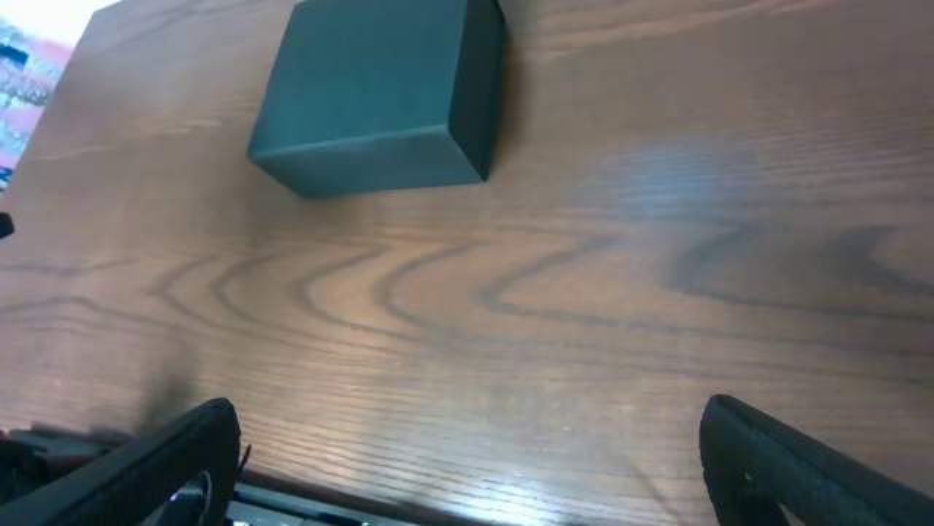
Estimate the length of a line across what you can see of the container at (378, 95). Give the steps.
Real span ≈ 22.0 cm
Edge pixels: (263, 99), (502, 99)
Span in pixels = 502 - 263 = 239 px
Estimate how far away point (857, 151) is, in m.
0.30
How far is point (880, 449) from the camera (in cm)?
24.8
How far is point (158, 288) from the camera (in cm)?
53.6
